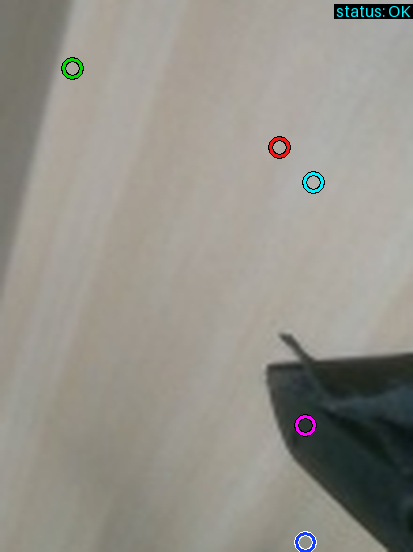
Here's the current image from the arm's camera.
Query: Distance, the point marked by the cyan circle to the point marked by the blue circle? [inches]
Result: 4.5
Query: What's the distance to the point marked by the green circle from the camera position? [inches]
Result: 9.0
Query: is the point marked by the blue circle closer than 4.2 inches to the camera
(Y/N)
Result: N
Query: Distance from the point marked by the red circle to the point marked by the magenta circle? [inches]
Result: 4.5
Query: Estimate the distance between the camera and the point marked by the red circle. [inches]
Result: 7.7
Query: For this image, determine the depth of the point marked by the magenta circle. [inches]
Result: 3.6
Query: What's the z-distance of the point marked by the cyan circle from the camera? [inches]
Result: 7.6
